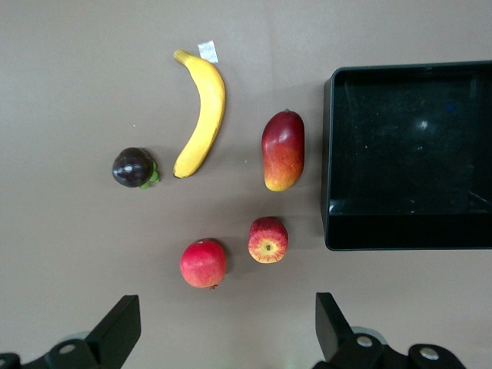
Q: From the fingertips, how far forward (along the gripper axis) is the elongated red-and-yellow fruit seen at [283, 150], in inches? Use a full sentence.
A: Along the tool axis, the elongated red-and-yellow fruit seen at [283, 150] sits beyond the tool tip by 10.4 in.
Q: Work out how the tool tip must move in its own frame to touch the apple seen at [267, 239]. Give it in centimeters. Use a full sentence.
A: Move the gripper 3.9 cm to the right, 4.3 cm down and 29.4 cm forward.
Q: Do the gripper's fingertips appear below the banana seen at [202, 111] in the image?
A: Yes.
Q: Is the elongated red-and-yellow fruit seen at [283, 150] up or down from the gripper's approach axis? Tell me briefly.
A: Go up.
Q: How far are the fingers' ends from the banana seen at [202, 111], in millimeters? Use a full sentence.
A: The Euclidean distance from the gripper fingertips to the banana seen at [202, 111] is 321 mm.
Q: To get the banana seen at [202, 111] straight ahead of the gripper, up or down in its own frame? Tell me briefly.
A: Go up.
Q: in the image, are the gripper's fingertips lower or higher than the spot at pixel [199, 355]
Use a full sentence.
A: In the image, the gripper's fingertips appear higher than the spot at pixel [199, 355].
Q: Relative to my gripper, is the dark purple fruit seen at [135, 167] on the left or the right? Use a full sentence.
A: With the gripper as reference, the dark purple fruit seen at [135, 167] sits to the left.
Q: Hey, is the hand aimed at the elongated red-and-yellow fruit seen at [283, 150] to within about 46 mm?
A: No.
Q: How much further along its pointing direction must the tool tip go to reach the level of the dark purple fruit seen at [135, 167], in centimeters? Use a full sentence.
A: The approach depth from the fingertips to the dark purple fruit seen at [135, 167] is about 29.0 cm.
